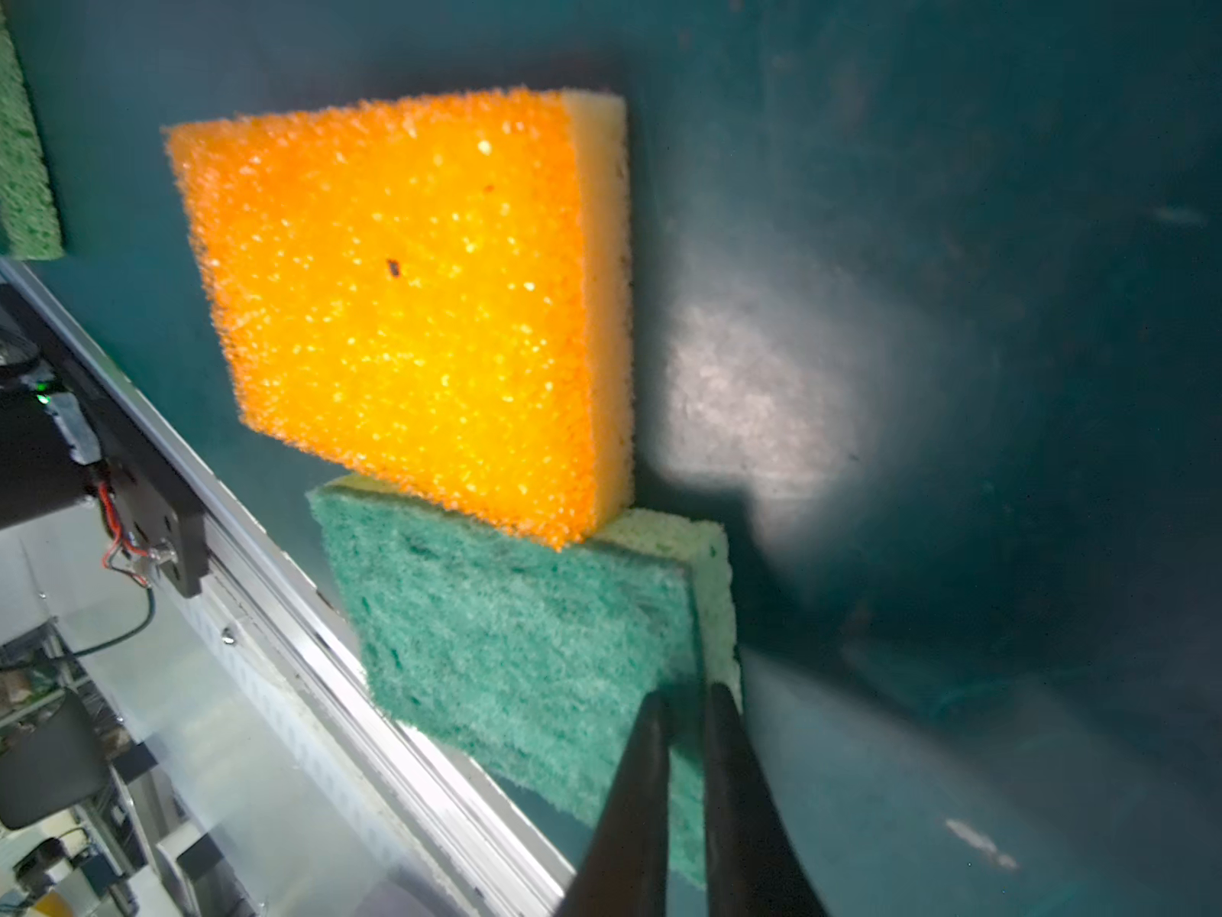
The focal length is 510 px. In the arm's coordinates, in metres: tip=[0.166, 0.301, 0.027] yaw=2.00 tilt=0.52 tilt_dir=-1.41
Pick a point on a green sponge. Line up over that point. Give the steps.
Green sponge: pixel (522, 641)
Spot straight below the gripper: (676, 724)
Gap right in the image ≈ -0.033 m
Gap up in the image ≈ 0.007 m
Image right, in the arm's axes = (cos(yaw), sin(yaw)) = (cos(2.00), sin(2.00)) = (-0.416, 0.909)
Image up, in the arm's axes = (-sin(yaw), cos(yaw)) = (-0.909, -0.416)
Move = gap right × image right + gap up × image up = -0.033 × (-0.416, 0.909) + 0.007 × (-0.909, -0.416) = (0.007, -0.033) m
Goal = tip + move = (0.166, 0.301) + (0.007, -0.033) = (0.173, 0.268) m
Distance to move = √(0.007² + (-0.033)²) = 0.034 m
Lined up before the move (within 0.02 m)? 0.034 ≥ 0.02, so no
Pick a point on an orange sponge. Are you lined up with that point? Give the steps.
Orange sponge: pixel (415, 253)
Spot straight below the gripper: (676, 724)
Gap right in the image ≈ -0.043 m
Gap up in the image ≈ 0.077 m
Image right, in the arm's axes = (cos(yaw), sin(yaw)) = (cos(2.00), sin(2.00)) = (-0.416, 0.909)
Image up, in the arm's axes = (-sin(yaw), cos(yaw)) = (-0.909, -0.416)
Move = gap right × image right + gap up × image up = -0.043 × (-0.416, 0.909) + 0.077 × (-0.909, -0.416) = (-0.052, -0.071) m
Goal = tip + move = (0.166, 0.301) + (-0.052, -0.071) = (0.114, 0.230) m
Distance to move = √((-0.052)² + (-0.071)²) = 0.088 m
Lined up (within 0.02 m)? 0.088 ≥ 0.02, so no
